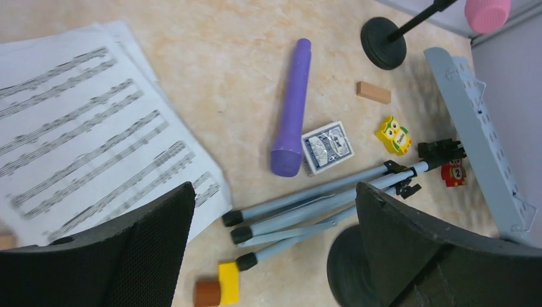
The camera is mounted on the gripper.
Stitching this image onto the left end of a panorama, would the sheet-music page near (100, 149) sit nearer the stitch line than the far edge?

no

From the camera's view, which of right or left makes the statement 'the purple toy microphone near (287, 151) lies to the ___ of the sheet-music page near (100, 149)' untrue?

left

